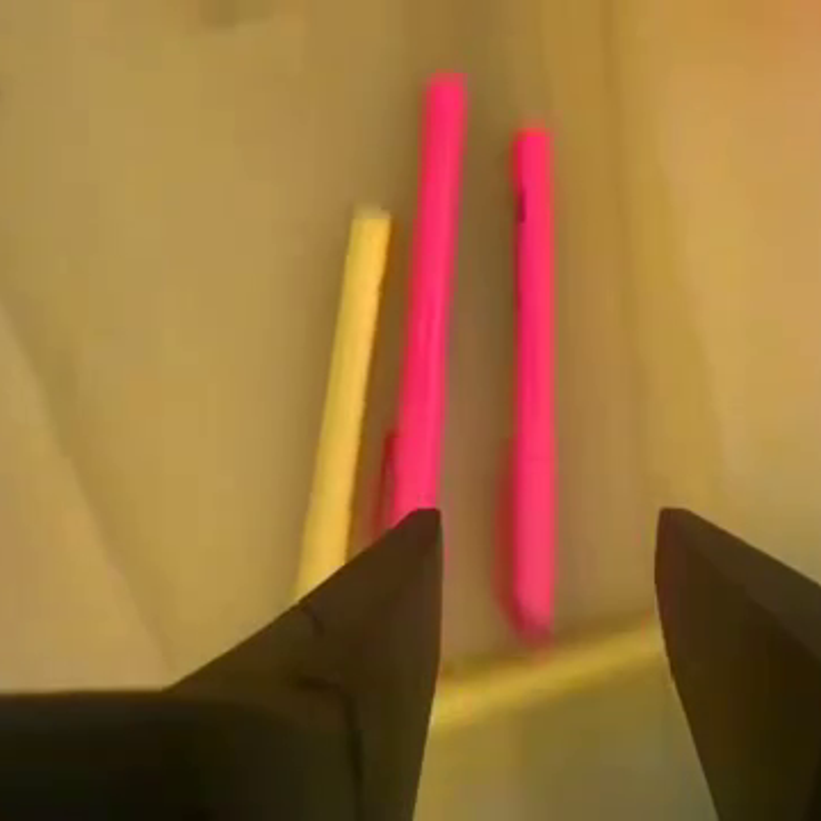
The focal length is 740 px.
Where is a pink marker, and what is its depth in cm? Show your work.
Location: (532, 441)
Opposite edges: (532, 128), (532, 639)
Span in the image = 639 - 128 = 511 px
Actual span ~ 13.7 cm
Depth = focal length * actual span / span in the image = 740 * 13.7 / 511 = 19.8 cm
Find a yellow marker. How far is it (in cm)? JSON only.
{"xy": [331, 502], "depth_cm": 18.5}
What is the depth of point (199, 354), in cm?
18.0
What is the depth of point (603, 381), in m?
0.201
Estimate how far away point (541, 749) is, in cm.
22.3
